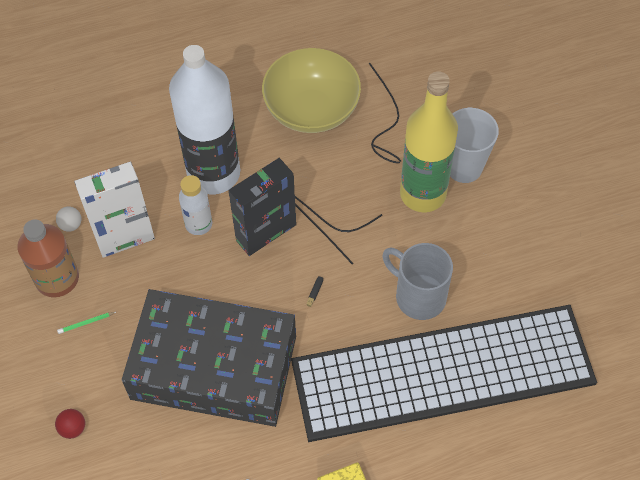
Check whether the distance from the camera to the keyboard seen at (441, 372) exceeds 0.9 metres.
Yes
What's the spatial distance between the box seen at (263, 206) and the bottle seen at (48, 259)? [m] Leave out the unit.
0.32
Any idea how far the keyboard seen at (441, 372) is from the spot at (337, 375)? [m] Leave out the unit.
0.15
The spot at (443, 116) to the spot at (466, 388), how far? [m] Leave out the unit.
0.40
